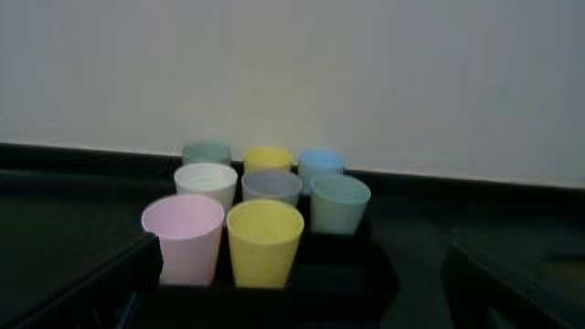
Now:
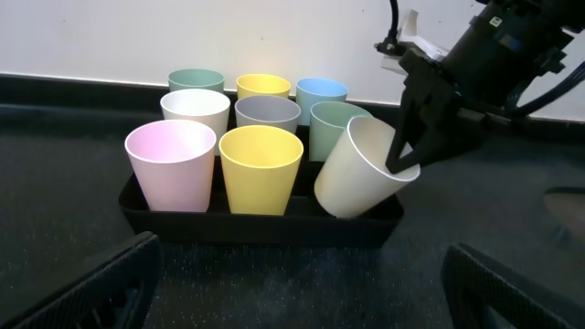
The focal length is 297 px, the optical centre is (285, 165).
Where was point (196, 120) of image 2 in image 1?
[206, 193]
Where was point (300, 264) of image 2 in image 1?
out of view
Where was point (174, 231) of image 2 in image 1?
[181, 304]
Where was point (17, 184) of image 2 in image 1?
[35, 254]
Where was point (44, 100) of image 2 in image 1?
[65, 170]
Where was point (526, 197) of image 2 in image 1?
[525, 265]
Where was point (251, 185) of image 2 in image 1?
[256, 261]
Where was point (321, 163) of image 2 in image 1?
[321, 233]
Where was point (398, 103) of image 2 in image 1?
[393, 171]
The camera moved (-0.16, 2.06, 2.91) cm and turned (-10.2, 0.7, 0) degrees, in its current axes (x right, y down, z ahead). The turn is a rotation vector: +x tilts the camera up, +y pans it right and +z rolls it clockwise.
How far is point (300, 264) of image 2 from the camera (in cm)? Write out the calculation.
In image 1: out of view, so can't triangulate
Depth ~ 27.1 cm
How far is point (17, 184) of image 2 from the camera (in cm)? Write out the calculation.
In image 1: (35, 254)
Lens distortion: small
Without the rotation = (35, 254) rotated by (10.2, -0.7, 0) degrees = (38, 199)
Disparity in x = 38 - 17 = 21 px
Pixels from centre = 38 - 285 = -247 px
Depth = (focal length * move right - pixels from centre * move ahead) / disparity = (297 * (-0.16) - (-247) * 2.91) / 21 = (-47.52 - (-718.77)) / 21 = 671.25 / 21 = 32.0 cm
